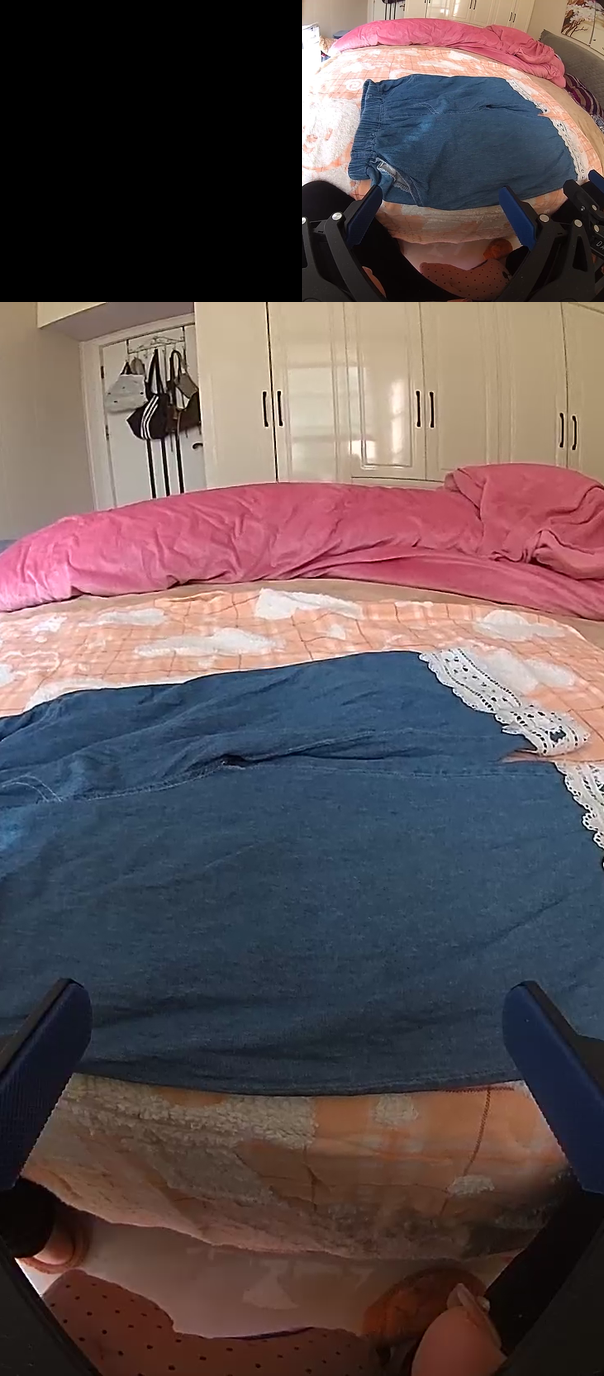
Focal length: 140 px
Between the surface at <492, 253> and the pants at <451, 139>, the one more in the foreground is the pants at <451, 139>.
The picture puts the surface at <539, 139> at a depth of 11 in.
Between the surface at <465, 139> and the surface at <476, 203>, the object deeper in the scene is the surface at <465, 139>.
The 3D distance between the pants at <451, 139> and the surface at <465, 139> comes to 1 in.
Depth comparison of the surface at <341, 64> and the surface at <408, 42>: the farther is the surface at <408, 42>.
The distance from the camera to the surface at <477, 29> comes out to 29 in.
